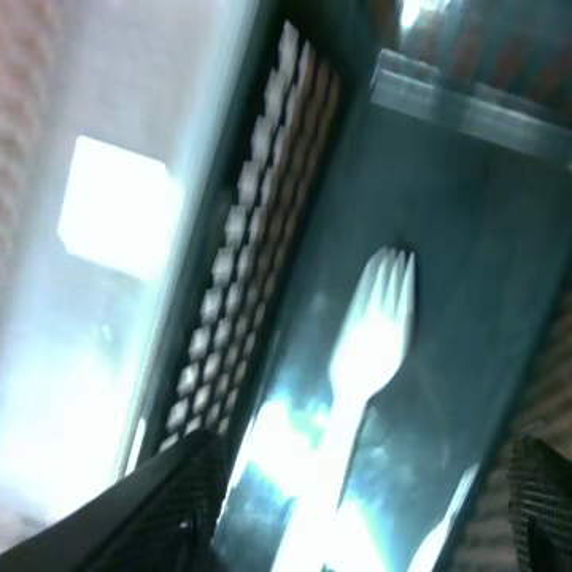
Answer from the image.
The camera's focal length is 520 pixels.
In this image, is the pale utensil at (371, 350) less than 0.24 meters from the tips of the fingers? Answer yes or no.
yes

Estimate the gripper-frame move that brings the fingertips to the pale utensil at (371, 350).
right 0.002 meters, down 0.038 meters, forward 0.103 meters

